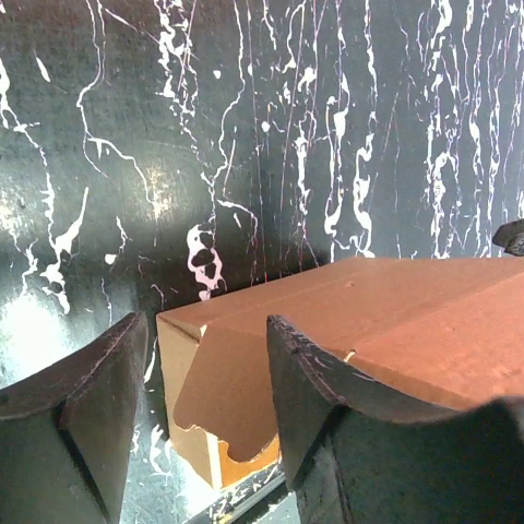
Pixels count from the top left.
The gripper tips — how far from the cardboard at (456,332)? 0.091 meters.
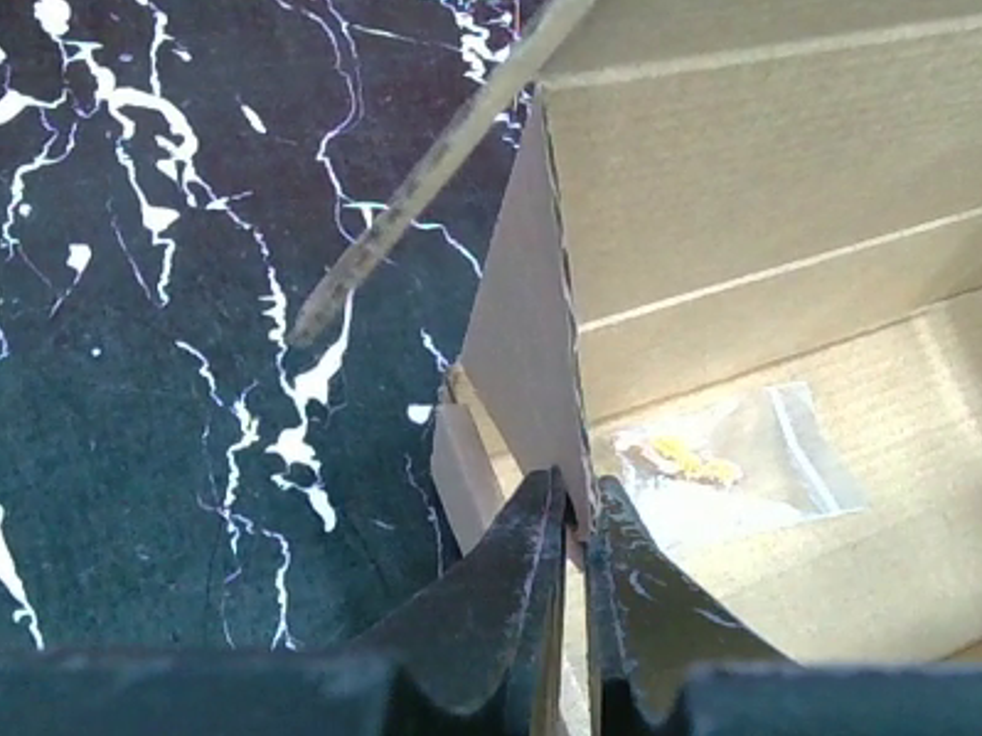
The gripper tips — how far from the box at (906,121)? 0.078 meters.
